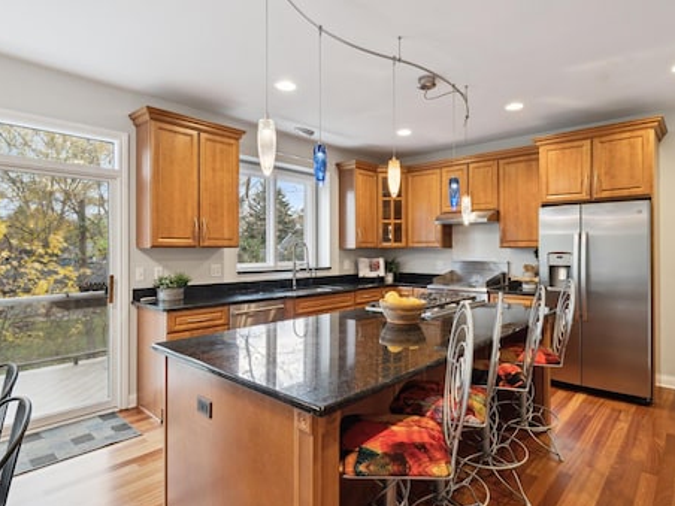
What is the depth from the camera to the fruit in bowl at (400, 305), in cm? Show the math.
Opposite edges: (379, 303), (426, 303)
Physical size across the view ≈ 27.0 cm
Size in the image = 426 - 379 = 47 px
Focal length ≈ 420 px
Depth = focal length · physical size / size in the image = 420 · 27.0 / 47 = 241.3 cm
